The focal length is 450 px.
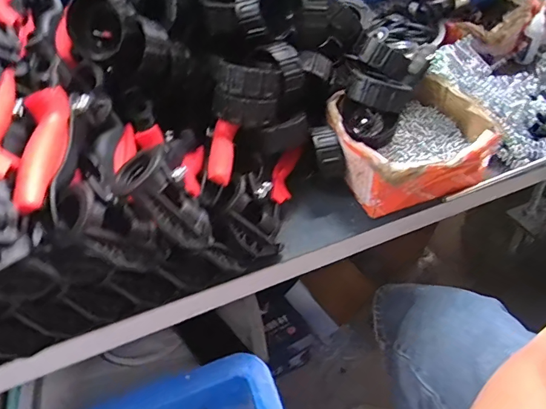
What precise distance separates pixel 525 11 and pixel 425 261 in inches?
21.57

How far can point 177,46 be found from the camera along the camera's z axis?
0.482 m

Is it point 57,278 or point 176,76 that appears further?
point 176,76

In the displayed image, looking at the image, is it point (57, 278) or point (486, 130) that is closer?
point (57, 278)

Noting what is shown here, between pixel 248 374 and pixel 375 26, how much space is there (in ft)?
1.607

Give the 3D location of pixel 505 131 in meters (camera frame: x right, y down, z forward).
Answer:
(0.276, -0.086, 0.534)

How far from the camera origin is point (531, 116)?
0.556 meters

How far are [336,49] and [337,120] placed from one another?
5.20 inches

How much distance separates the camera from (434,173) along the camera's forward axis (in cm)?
44.8

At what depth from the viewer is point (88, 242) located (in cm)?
30.7

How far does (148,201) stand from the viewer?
1.057ft

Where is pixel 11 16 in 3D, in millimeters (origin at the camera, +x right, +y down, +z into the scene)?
(-260, -187, 448)

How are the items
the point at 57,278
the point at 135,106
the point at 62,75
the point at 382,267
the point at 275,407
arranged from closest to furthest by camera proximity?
the point at 57,278 < the point at 62,75 < the point at 275,407 < the point at 135,106 < the point at 382,267

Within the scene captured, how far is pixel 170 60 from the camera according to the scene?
47.3cm

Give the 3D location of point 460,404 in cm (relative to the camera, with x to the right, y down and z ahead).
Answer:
(19.8, 21.1, 47.5)

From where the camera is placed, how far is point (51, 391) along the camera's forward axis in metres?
0.709

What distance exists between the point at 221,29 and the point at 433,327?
1.343 ft

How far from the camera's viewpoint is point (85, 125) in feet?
1.335

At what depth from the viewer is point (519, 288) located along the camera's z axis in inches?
41.66

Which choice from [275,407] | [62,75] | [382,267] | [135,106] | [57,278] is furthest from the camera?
[382,267]

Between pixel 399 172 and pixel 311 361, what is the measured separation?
669mm

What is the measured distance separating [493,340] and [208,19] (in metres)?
0.459

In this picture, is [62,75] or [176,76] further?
[176,76]
